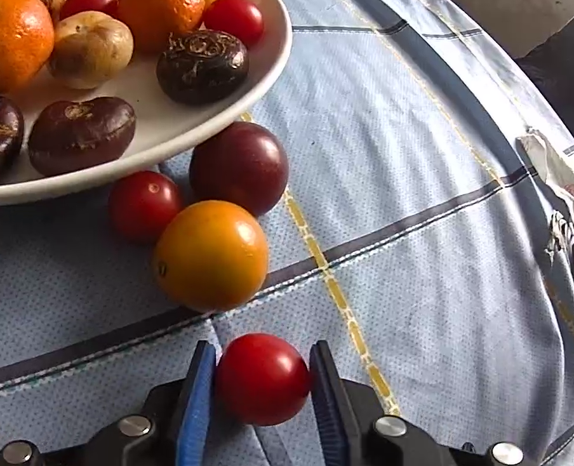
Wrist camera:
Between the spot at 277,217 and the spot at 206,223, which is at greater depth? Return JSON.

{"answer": "spot at 277,217"}

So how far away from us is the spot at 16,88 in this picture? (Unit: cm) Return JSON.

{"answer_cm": 12.4}

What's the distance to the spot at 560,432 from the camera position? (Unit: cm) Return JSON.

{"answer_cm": 16.2}

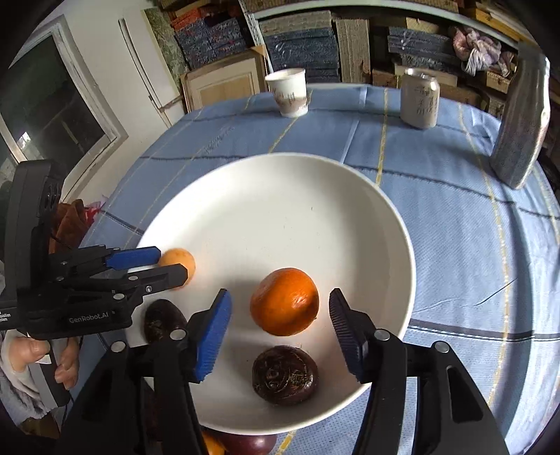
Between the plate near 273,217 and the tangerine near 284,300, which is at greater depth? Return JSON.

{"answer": "plate"}

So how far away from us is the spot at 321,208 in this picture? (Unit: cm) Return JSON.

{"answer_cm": 20.3}

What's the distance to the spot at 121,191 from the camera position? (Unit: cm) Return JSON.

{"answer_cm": 36.2}

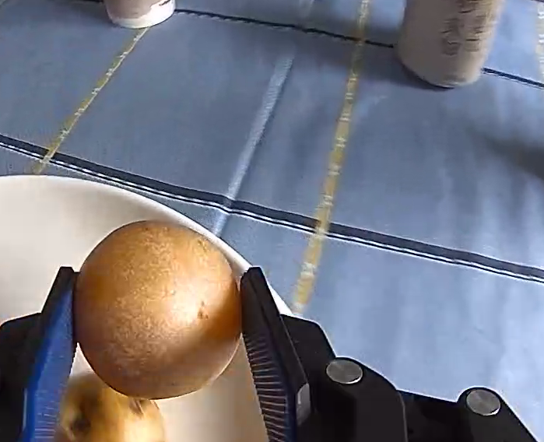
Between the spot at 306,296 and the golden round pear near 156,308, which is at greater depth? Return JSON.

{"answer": "spot at 306,296"}

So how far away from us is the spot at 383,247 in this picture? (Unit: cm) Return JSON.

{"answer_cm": 23.3}

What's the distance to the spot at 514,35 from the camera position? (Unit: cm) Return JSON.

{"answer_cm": 34.2}

